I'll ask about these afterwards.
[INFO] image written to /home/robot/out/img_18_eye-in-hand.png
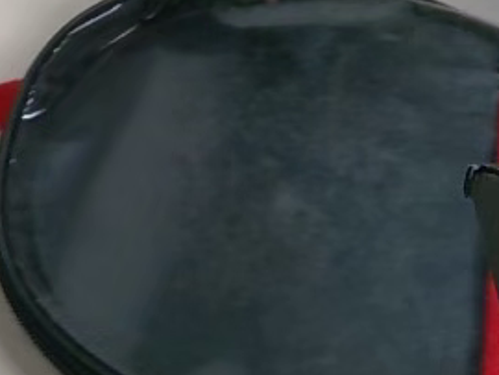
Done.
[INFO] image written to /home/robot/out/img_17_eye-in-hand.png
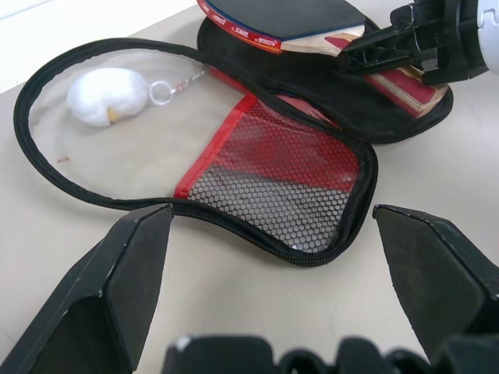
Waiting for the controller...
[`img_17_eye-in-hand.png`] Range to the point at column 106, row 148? About 9.5 inches from the camera.
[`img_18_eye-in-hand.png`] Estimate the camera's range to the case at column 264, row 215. Somewhere near 9.1 inches.
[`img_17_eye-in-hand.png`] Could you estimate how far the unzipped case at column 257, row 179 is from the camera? Estimated at 8.5 inches.
